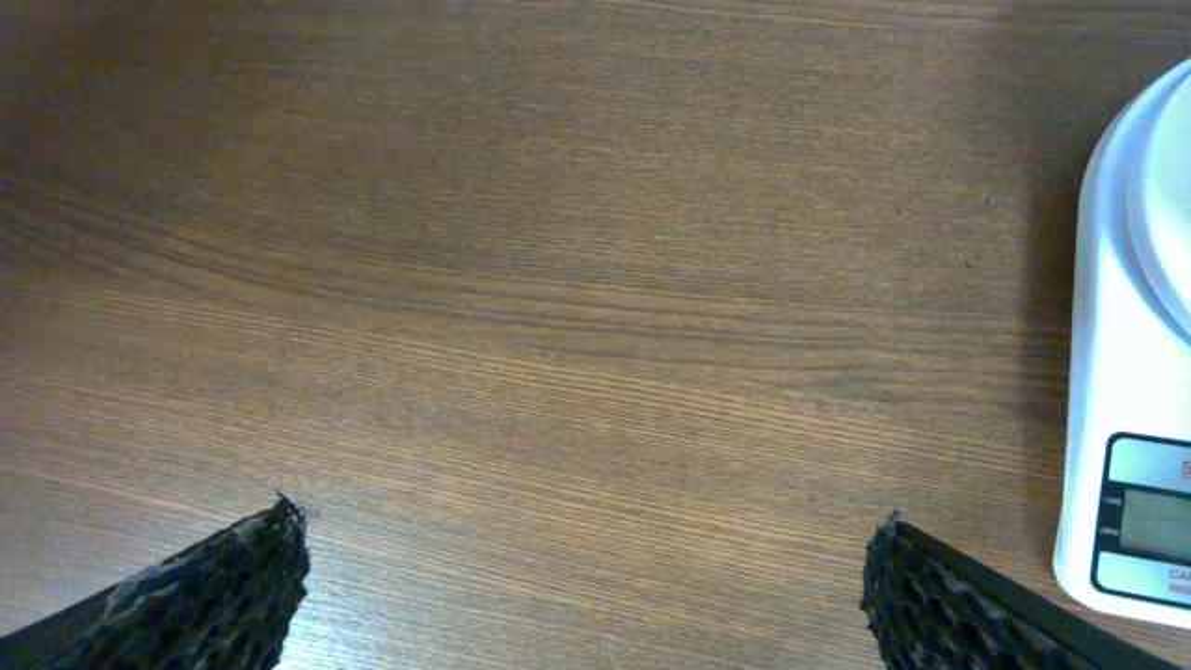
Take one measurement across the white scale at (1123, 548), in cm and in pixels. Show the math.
True span: about 18.3 cm
Opposite edges: (1122, 112), (1122, 615)
Apparent span = 615 - 112 = 503 px
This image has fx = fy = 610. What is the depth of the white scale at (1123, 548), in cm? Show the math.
Depth = focal length * true span / apparent span = 610 * 18.3 / 503 = 22.2 cm
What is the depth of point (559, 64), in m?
0.29
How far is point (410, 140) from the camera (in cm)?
29.5
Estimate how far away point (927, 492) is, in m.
0.23
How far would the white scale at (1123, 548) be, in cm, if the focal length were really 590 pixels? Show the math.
Depth = focal length * true span / apparent span = 590 * 18.3 / 503 = 21.5 cm
